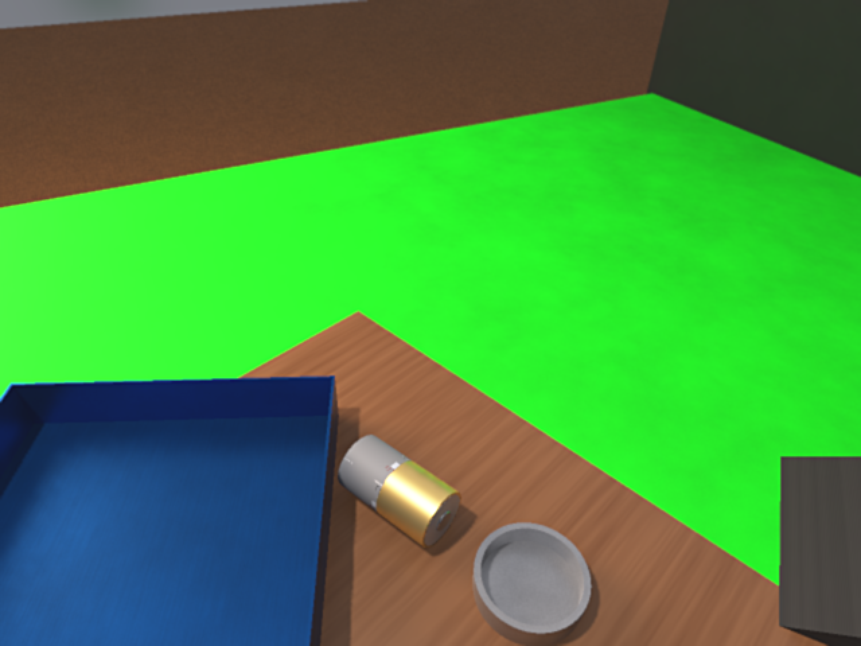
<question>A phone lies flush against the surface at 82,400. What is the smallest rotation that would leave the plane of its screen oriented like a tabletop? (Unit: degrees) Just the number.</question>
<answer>90</answer>
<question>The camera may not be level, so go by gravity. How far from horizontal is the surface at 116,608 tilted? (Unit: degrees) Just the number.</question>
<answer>0</answer>
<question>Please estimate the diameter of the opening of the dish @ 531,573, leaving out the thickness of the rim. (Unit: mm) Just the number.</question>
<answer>50</answer>
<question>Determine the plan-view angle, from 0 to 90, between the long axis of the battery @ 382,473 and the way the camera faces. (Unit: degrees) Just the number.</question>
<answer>52</answer>
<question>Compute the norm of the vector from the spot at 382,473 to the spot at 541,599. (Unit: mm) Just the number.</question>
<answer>100</answer>
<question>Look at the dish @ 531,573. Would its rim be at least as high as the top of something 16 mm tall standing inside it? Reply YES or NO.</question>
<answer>NO</answer>
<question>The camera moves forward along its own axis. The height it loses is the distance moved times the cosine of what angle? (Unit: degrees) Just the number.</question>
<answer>52</answer>
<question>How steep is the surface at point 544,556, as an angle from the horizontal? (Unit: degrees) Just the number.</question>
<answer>0</answer>
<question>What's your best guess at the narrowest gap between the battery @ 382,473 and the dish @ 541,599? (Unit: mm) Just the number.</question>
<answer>22</answer>
